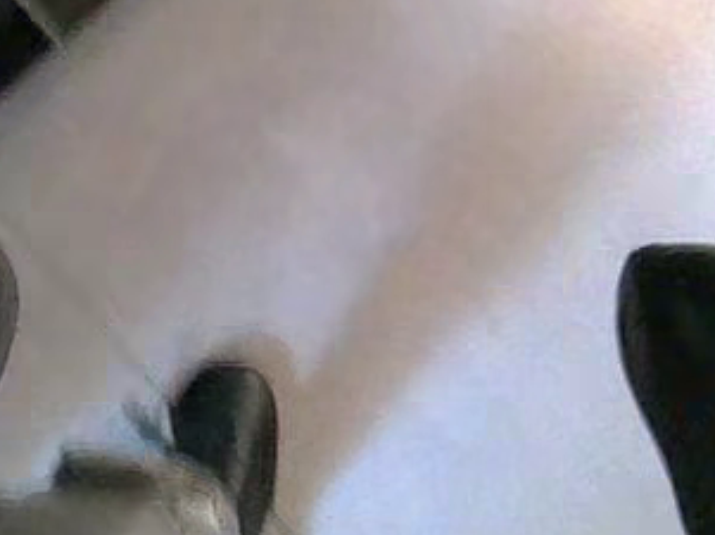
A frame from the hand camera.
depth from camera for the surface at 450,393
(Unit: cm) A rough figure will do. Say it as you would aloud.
sixty-three centimetres
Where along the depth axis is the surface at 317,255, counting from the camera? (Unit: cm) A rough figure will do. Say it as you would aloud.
sixty-two centimetres
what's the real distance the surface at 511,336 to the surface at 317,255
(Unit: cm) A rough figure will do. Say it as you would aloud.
thirteen centimetres
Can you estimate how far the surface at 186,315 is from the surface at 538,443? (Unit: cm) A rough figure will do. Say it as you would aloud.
twenty-four centimetres
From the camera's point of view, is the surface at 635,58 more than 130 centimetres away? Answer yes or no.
no
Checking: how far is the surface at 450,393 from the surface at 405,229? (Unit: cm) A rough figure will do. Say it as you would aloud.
eleven centimetres
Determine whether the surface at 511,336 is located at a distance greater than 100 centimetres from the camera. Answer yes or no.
no
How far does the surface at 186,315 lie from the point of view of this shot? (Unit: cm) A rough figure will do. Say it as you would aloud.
sixty-two centimetres
